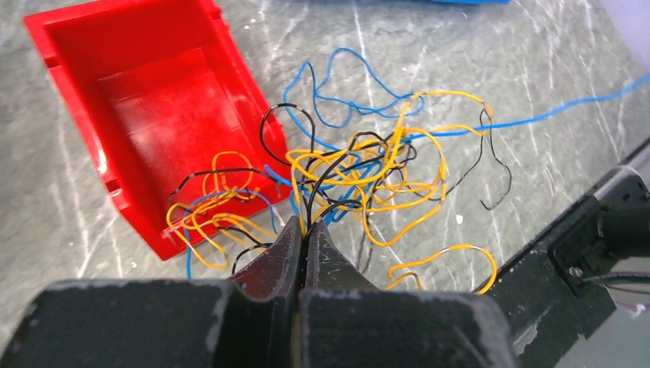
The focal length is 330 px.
[request] I'd like to know which is nearer the camera: the spot at column 503, row 96 or the spot at column 123, row 17.
[reply] It looks like the spot at column 123, row 17 is nearer.
[request] What depth would a depth sensor at the camera report for the red bin seen at column 153, row 115? Round it.
[reply] Somewhere near 30 centimeters.
[request] If I'm looking through this camera, how far away is the spot at column 441, row 279? Round it.
[reply] Close to 35 centimeters.
[request] Looking at this photo, would you say the spot at column 50, row 154 is nearer to the camera than the spot at column 564, row 276?
[reply] Yes.
[request] what is distance of the spot at column 612, row 271 to the camera
Round it.
[reply] I'd say 41 centimeters.
